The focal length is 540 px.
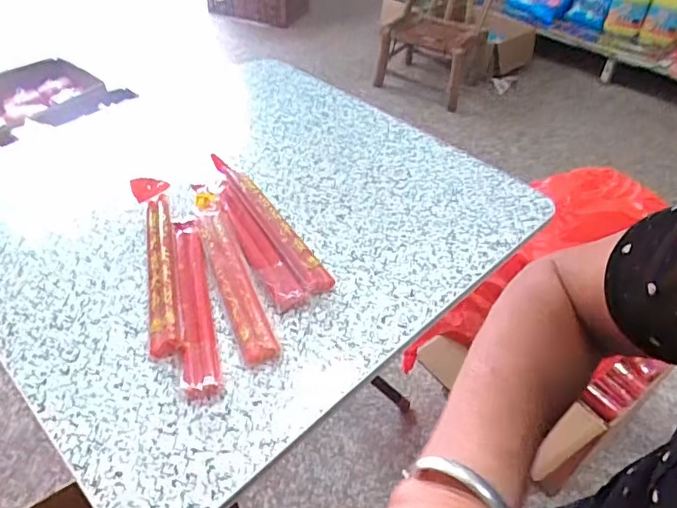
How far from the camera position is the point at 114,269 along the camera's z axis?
0.670 meters

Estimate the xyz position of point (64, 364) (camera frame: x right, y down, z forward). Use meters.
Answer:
(-0.289, 0.116, 0.574)

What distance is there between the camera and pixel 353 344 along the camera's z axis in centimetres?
60.4

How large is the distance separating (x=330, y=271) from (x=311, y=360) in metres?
0.132

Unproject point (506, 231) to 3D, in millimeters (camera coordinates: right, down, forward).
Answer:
(232, -31, 744)

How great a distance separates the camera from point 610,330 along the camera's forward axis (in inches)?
13.17

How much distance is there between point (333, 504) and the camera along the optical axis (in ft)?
3.501

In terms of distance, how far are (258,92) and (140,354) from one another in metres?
0.574

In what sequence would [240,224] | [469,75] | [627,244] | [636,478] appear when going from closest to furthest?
1. [627,244]
2. [636,478]
3. [240,224]
4. [469,75]

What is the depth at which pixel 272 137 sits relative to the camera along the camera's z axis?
87.8 cm

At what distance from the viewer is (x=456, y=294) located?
0.662m

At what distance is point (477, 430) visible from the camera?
0.289 meters

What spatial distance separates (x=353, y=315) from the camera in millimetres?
636

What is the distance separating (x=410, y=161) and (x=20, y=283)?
0.563 m

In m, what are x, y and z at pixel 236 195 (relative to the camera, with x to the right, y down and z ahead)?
(-0.141, -0.080, 0.745)

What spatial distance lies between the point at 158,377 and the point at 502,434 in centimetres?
39.1

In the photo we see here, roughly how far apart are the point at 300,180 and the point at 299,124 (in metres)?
0.152

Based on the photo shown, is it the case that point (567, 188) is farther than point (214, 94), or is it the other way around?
point (214, 94)

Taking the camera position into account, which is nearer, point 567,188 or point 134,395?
point 134,395

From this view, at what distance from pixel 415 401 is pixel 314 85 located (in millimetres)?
736

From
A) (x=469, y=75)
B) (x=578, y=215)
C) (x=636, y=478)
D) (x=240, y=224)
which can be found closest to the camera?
(x=636, y=478)

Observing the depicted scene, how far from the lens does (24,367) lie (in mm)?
570

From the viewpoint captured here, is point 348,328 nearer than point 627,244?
No
